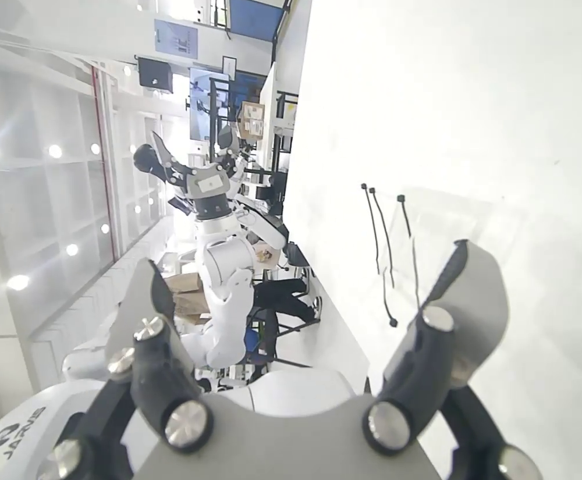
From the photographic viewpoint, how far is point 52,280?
449.9 cm

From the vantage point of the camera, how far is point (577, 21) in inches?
4.97

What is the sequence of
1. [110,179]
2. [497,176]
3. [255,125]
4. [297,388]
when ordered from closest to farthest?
1. [497,176]
2. [297,388]
3. [255,125]
4. [110,179]

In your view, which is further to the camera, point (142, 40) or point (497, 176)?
point (142, 40)

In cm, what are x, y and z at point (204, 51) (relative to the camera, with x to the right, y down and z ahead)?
(-137.4, -306.1, 437.7)

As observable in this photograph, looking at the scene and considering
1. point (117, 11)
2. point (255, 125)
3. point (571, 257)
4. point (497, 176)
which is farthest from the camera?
point (117, 11)

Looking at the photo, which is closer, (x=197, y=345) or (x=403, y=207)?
(x=403, y=207)

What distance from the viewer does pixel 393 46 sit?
0.281 meters

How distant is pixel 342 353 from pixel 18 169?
5.208 metres

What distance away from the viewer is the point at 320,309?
2.425m

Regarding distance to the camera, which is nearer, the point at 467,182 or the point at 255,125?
the point at 467,182

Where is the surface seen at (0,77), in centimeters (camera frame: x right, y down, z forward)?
(-399.5, -223.1, 372.5)

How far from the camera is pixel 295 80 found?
318.7 cm

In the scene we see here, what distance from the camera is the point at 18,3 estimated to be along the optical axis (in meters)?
4.022

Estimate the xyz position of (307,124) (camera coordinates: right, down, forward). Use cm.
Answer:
(4.2, -25.9, 59.8)

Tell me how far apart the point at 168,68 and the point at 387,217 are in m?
5.737

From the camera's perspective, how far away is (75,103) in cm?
494.7

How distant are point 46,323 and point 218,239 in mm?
5763

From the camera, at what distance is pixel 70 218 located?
190.56 inches

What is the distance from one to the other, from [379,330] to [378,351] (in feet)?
0.069

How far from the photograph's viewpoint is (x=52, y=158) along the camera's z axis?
4497 millimetres

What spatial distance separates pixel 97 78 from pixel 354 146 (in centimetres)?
696.8

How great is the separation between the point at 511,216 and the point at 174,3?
7.393 meters
